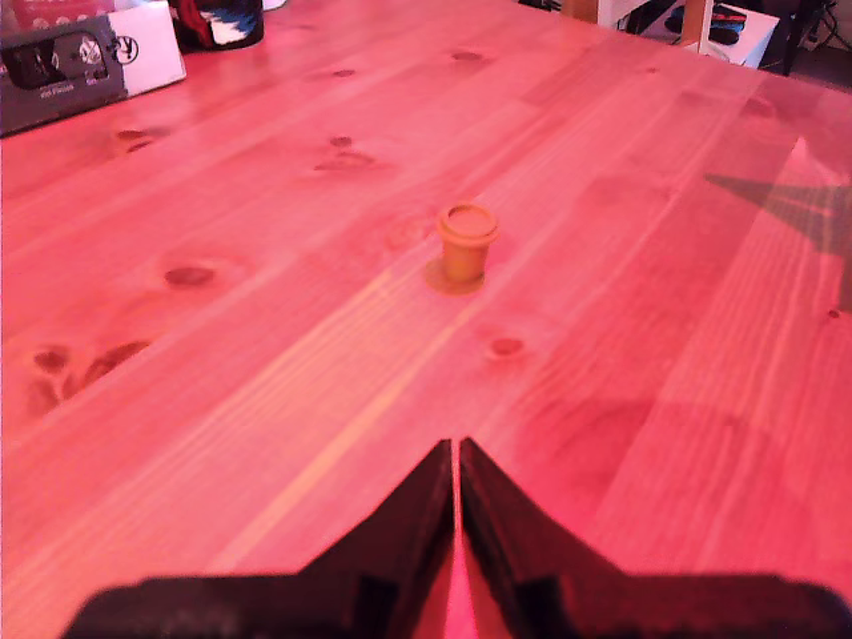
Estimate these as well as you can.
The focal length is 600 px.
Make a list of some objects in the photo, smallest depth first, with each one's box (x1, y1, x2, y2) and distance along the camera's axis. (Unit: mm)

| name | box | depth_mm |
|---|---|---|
| small orange cup | [438, 204, 498, 284] | 276 |
| black patterned mug | [169, 0, 264, 51] | 462 |

